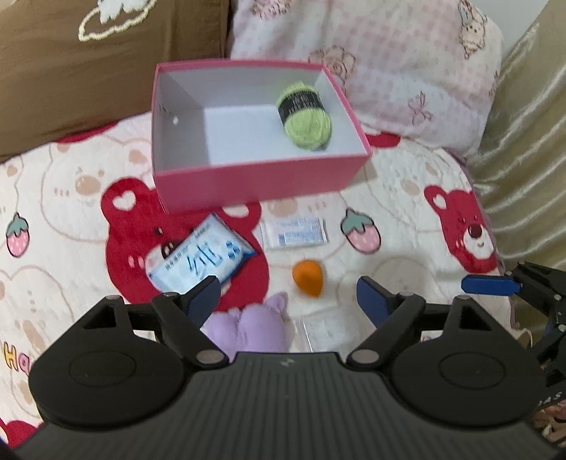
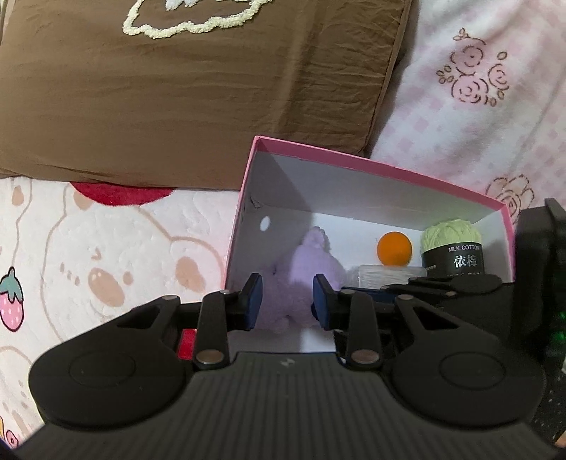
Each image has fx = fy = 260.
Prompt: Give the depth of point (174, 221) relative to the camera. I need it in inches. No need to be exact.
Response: 10 in

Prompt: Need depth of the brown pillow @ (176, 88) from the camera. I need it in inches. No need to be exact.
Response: 8 in

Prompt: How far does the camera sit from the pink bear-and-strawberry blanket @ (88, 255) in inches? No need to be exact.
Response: 9 in

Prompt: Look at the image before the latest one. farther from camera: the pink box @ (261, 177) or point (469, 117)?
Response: point (469, 117)

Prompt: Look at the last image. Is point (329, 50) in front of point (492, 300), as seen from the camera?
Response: no

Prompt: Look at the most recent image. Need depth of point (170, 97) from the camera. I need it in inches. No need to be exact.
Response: 8 in

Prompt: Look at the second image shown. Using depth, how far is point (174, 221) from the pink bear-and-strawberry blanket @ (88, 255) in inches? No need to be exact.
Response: 4 in

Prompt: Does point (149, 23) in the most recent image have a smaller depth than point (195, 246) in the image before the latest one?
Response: yes

